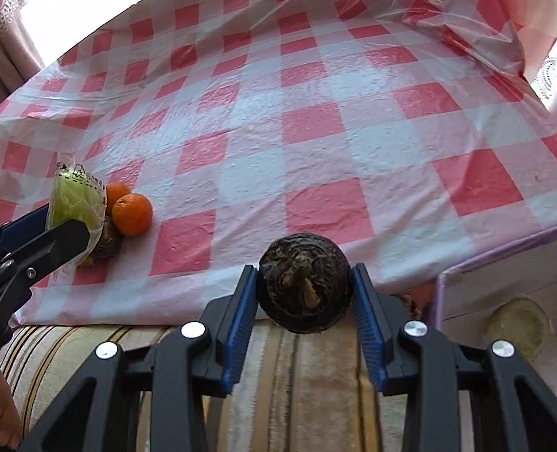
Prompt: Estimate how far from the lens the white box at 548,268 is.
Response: 6.7 in

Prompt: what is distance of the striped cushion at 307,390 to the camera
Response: 5.5 in

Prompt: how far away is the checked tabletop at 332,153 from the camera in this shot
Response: 9.2 in

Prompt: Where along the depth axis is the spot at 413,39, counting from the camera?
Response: 12.7 in

